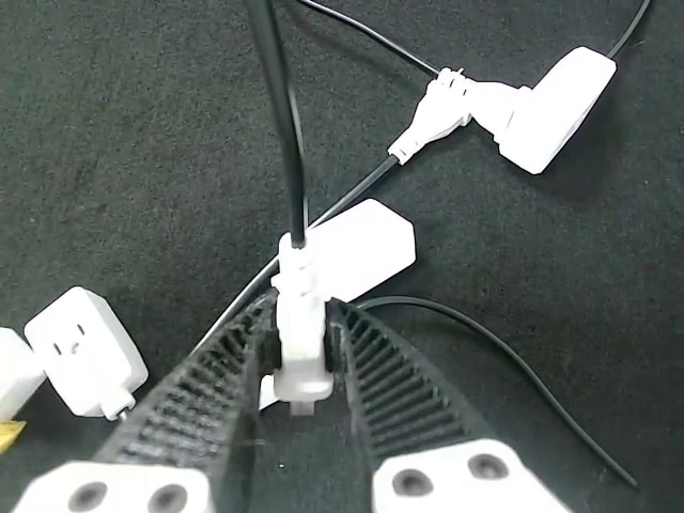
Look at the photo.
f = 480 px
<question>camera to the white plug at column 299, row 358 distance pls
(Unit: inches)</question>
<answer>5.0</answer>
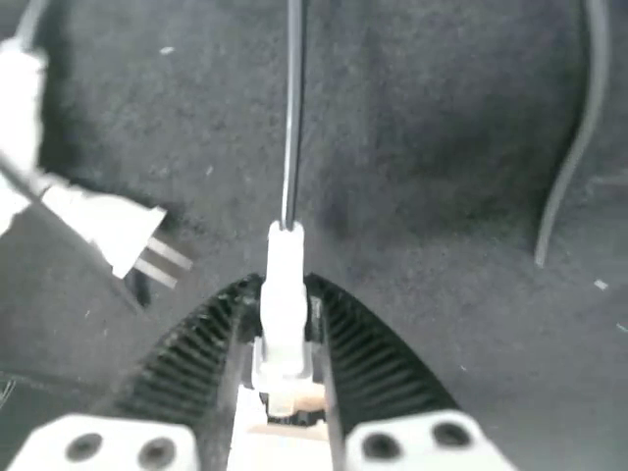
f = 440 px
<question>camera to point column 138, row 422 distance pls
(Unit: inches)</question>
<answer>3.1</answer>
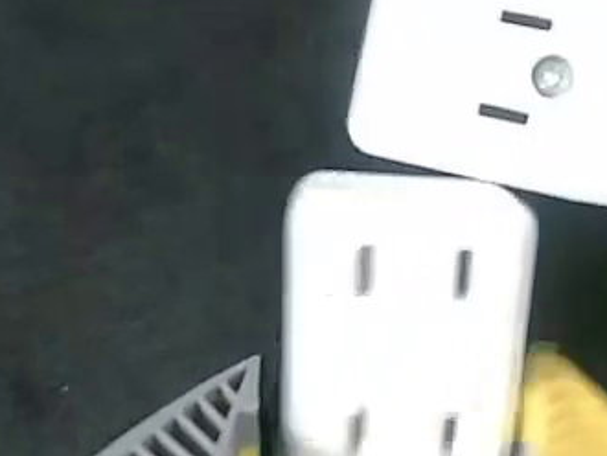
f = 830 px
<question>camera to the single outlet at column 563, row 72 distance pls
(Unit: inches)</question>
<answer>4.0</answer>
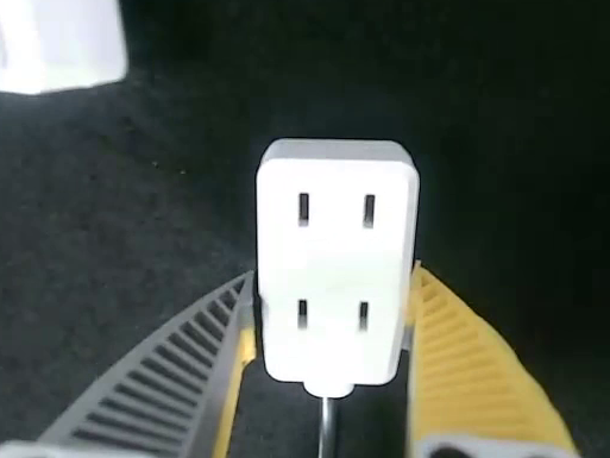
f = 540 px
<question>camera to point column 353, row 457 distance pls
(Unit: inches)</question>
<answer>5.9</answer>
